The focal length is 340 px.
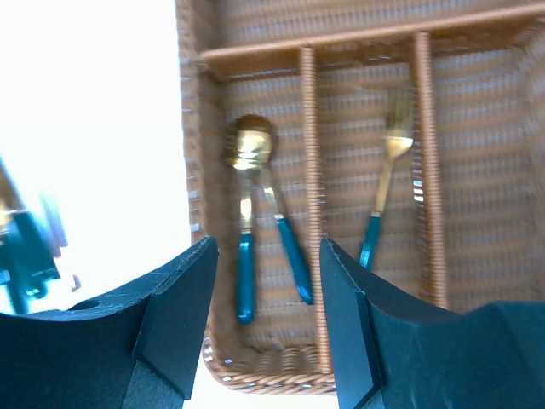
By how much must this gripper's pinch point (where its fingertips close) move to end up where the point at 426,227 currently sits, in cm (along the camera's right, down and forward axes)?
(11.6, 0.0, 10.2)

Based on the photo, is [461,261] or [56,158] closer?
[461,261]

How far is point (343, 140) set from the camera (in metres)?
0.301

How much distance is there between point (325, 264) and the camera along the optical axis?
12.8 centimetres

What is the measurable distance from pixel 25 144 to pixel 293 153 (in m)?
0.296

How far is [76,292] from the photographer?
35.5 centimetres

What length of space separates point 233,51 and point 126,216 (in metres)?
0.200

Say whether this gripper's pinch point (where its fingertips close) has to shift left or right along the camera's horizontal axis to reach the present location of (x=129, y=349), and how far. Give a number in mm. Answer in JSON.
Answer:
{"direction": "left", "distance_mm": 24}

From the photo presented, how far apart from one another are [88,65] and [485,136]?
0.392 m

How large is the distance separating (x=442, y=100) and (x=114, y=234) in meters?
0.342

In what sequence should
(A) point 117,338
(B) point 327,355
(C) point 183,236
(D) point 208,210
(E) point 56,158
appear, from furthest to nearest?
1. (E) point 56,158
2. (C) point 183,236
3. (D) point 208,210
4. (B) point 327,355
5. (A) point 117,338

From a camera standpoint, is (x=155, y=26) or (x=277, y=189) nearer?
(x=277, y=189)

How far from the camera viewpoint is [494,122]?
0.279m

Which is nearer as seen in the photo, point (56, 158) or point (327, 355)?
point (327, 355)

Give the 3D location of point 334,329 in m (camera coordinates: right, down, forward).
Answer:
(0.018, 0.042, 0.110)

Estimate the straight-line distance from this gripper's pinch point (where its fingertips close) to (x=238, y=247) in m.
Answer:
0.171

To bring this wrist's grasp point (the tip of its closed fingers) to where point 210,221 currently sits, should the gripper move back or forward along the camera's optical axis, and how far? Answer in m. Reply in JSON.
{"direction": "forward", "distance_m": 0.129}

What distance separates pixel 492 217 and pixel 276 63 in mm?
224

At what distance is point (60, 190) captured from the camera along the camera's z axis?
35.6cm

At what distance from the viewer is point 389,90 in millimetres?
295

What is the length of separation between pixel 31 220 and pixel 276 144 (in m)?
0.281

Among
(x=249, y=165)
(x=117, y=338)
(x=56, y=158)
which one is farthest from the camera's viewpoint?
(x=56, y=158)

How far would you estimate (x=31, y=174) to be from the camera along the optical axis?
1.186ft

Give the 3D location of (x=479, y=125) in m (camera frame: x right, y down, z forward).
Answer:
(0.170, -0.065, 0.281)

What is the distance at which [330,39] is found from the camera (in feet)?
0.811

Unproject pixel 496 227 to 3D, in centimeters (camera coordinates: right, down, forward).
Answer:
(18.3, 2.1, 27.9)

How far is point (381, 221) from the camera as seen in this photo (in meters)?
0.295
